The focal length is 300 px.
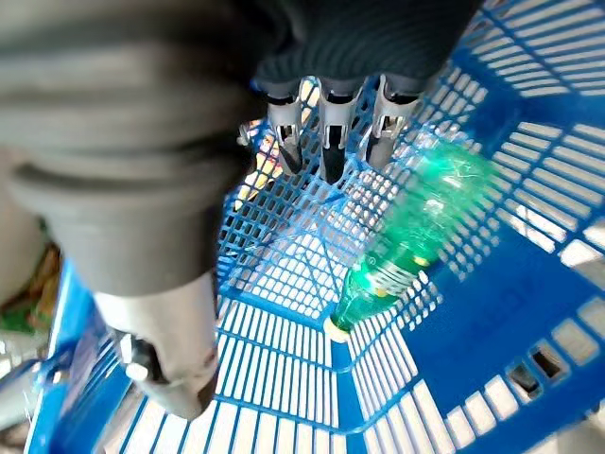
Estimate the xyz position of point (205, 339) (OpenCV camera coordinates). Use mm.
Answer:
(-23, 27, 84)

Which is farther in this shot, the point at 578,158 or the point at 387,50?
the point at 578,158

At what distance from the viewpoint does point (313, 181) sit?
0.320 metres

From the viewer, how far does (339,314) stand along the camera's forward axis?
1.152ft

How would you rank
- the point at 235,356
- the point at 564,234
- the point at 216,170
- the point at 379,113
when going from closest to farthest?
the point at 216,170
the point at 379,113
the point at 564,234
the point at 235,356

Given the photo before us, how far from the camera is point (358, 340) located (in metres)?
0.385

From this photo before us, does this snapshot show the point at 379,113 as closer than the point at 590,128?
Yes

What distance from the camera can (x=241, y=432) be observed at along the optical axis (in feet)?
0.890

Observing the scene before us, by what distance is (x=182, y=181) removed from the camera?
2.42 inches

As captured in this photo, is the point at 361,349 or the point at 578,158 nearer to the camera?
the point at 578,158

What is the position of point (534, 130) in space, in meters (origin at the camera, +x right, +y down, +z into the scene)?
(0.227, -0.102, 0.274)

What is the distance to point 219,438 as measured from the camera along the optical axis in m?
0.259

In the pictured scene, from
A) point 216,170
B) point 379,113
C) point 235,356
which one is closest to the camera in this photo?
point 216,170

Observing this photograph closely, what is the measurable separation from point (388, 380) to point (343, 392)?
57 mm

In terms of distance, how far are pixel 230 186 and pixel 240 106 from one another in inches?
0.69

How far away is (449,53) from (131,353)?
0.366ft

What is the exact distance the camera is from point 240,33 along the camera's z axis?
0.187 ft

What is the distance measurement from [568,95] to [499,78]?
56 millimetres

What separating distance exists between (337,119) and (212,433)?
26.4 cm

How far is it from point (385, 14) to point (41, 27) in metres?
0.063

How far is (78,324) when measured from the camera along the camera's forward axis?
0.138 m

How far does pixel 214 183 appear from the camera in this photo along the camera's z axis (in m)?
0.065

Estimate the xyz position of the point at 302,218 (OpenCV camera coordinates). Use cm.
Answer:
(1.6, -2.6, 34.4)
